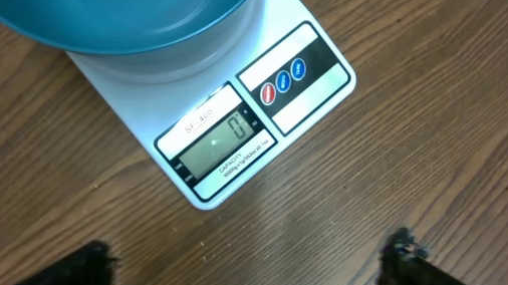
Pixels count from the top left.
Input: You're looking through the wrist camera. How would you move to aim straight at the blue bowl located at <95, 8>?
(A) 0.099 meters left; 0.059 meters down (B) 0.099 meters left; 0.059 meters up (C) 0.099 meters right; 0.059 meters down (D) 0.099 meters right; 0.059 meters up
Output: (B) 0.099 meters left; 0.059 meters up
Input: Is the robot's tool lined up with the white scale located at <216, 98>, allowing 0.04 meters of error?
(A) No (B) Yes
Output: (B) Yes
Input: How much more forward travel do the fingers need to be level with the white scale located at <216, 98>?
(A) 0.145 meters (B) 0.229 meters
Output: (A) 0.145 meters
